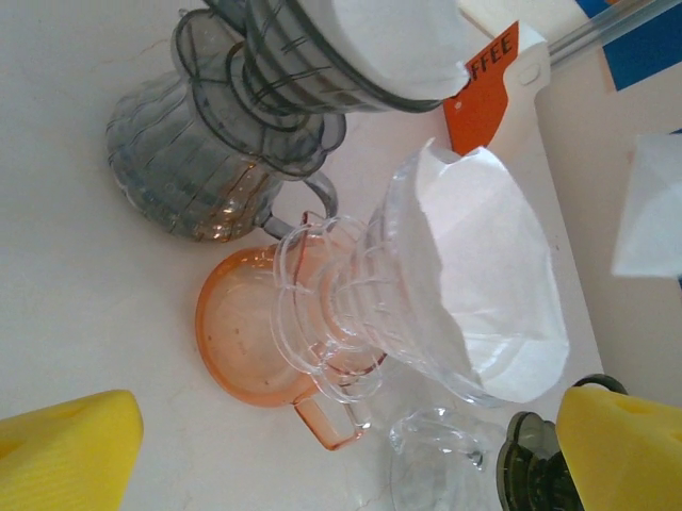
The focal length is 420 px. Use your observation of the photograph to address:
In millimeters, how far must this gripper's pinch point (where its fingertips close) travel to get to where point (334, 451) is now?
227

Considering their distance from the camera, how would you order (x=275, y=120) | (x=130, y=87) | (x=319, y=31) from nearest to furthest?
(x=319, y=31), (x=275, y=120), (x=130, y=87)

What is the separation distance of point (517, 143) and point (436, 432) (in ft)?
1.138

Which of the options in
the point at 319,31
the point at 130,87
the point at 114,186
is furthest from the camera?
the point at 130,87

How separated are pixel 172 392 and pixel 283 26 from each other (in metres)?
0.197

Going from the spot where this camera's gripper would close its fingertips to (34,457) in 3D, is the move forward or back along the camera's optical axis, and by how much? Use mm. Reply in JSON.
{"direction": "back", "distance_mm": 29}

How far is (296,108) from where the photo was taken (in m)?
0.187

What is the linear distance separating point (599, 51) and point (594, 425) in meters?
0.912

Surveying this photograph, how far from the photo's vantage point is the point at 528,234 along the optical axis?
196 millimetres

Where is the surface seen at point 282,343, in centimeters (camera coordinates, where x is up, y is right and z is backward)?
(-4.0, -2.6, -19.0)

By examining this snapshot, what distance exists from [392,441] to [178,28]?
0.312 m

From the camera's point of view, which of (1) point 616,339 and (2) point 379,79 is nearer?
(2) point 379,79

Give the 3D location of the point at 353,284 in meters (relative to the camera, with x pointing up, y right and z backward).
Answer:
(-0.012, 0.005, -0.171)

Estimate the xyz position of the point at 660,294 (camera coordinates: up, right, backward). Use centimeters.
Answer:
(-6.5, 52.2, -68.0)

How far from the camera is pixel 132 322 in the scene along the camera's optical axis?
23.1 cm

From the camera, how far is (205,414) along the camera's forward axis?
9.58 inches

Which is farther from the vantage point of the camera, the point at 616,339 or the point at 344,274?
the point at 616,339

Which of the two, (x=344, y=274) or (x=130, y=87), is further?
(x=130, y=87)

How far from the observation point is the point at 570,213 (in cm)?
78.6

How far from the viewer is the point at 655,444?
0.066 meters

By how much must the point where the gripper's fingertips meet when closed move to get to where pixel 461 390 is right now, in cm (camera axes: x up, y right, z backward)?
(-0.9, 3.7, -4.1)

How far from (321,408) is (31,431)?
0.793ft

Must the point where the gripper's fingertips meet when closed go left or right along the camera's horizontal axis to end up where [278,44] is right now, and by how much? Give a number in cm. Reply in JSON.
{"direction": "left", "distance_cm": 2.4}

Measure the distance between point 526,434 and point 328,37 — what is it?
0.885 feet

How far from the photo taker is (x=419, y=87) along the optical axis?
0.496 ft

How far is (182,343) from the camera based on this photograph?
0.246m

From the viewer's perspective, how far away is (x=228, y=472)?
24.3 cm
